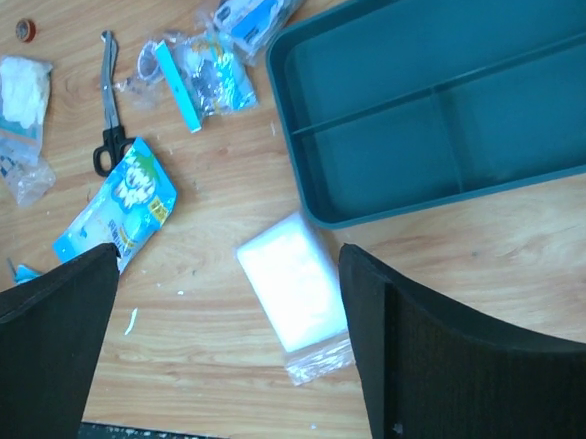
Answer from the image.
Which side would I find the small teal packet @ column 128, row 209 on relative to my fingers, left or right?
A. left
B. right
A.
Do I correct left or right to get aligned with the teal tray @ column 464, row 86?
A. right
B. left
A.
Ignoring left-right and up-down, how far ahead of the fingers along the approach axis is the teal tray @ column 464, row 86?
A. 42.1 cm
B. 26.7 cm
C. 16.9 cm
C.
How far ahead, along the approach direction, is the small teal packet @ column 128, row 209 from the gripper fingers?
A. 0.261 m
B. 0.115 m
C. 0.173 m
C.
